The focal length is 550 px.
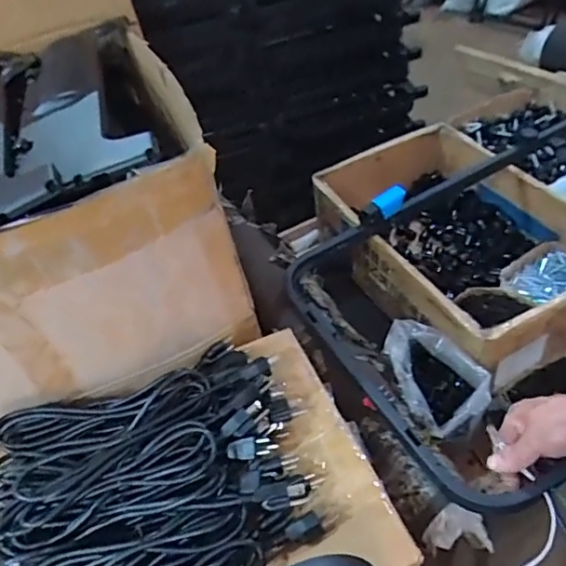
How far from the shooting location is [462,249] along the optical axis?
1.137 m

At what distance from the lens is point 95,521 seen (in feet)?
1.891

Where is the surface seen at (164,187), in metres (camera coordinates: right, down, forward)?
(-0.125, -0.101, 0.582)

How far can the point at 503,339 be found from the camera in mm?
799

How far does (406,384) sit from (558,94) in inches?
33.60

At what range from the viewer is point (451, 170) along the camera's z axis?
4.176 feet

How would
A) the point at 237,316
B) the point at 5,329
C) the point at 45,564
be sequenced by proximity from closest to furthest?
the point at 45,564 < the point at 5,329 < the point at 237,316

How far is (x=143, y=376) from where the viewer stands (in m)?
0.724

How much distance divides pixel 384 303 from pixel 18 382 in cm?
64.1

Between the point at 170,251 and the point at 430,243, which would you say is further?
the point at 430,243

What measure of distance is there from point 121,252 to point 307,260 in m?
0.391

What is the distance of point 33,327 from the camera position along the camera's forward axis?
623 mm

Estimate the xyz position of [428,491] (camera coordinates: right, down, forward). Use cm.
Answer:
(17.1, 24.5, 64.7)

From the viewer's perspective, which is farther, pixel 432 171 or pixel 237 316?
pixel 432 171

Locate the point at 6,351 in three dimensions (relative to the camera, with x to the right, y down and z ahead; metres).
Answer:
(-0.316, 0.078, 0.631)

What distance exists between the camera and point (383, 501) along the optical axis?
58.4 centimetres

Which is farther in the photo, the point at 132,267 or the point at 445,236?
the point at 445,236

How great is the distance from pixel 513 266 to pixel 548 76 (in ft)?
1.707

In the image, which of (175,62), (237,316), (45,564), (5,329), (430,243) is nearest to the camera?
(45,564)

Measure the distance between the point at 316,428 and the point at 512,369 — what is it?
40.9 cm

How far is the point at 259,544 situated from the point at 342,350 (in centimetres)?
31.4

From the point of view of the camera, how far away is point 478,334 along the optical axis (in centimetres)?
80.1

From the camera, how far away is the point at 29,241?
0.561 metres
